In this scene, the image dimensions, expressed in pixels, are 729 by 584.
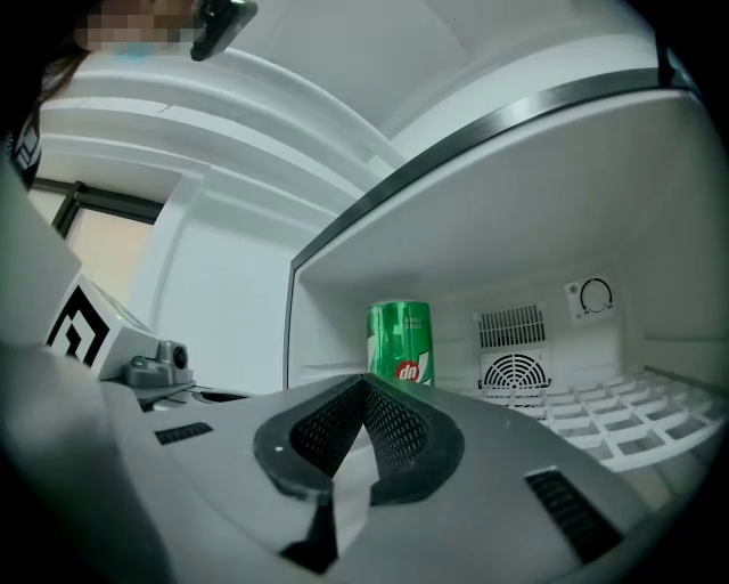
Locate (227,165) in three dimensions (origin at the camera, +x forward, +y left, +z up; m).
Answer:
(0.666, 0.751, 0.693)

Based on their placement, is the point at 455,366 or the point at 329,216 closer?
the point at 455,366

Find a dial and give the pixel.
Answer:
(594, 298)

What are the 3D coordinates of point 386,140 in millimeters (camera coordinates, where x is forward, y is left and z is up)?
(649, -105, 708)

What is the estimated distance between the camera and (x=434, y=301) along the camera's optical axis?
268 mm

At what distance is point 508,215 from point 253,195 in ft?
3.460

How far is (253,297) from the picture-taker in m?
0.673

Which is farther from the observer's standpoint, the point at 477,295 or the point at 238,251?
the point at 238,251

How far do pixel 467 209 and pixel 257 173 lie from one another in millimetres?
1130

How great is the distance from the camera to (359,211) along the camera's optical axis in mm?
116

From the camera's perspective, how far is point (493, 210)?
0.084 metres

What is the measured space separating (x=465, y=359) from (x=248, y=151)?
3.950 feet

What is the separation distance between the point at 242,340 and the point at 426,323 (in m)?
0.734

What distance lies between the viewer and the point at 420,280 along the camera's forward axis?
0.190m

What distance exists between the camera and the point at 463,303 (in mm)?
237

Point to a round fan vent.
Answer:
(516, 371)

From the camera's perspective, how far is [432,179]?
75 mm

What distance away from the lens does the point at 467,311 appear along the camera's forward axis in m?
0.232

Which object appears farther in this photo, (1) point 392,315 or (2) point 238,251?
(2) point 238,251
